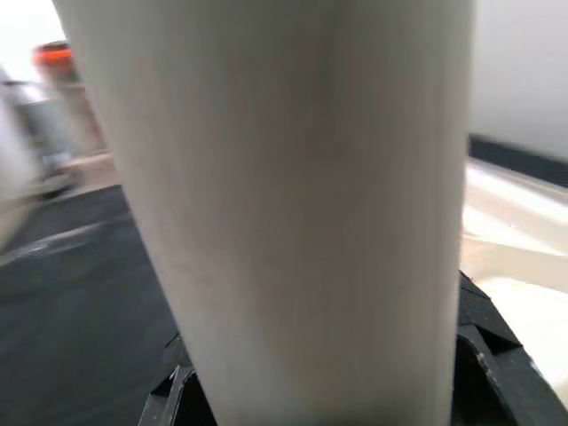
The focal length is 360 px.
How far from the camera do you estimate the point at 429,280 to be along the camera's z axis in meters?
0.057

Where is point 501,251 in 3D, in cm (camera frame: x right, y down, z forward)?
(16.9, 3.2, 27.4)

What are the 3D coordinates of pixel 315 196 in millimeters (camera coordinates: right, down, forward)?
(4, -2, 48)

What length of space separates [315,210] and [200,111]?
20 mm

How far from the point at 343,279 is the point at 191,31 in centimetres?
3.9

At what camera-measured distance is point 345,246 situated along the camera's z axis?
0.166ft

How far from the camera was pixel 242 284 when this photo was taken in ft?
0.179

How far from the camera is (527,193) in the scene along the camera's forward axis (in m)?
0.321

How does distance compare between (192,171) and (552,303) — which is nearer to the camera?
(192,171)

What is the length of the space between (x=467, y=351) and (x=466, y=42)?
0.167ft

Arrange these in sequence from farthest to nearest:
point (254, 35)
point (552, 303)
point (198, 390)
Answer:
1. point (552, 303)
2. point (198, 390)
3. point (254, 35)

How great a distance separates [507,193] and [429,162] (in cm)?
33.7

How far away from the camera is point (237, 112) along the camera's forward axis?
0.045 meters

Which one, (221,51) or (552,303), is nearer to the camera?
(221,51)

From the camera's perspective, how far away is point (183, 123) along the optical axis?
0.151 ft

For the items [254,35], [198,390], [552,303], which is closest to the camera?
[254,35]

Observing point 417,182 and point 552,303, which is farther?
point 552,303

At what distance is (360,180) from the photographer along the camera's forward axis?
4.8 cm

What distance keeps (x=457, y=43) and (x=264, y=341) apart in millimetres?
52

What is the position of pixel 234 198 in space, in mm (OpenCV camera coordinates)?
(-6, -2, 49)

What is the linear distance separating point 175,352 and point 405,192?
53 millimetres

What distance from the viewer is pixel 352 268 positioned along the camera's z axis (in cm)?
5.2

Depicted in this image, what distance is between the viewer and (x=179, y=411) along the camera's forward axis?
0.200ft
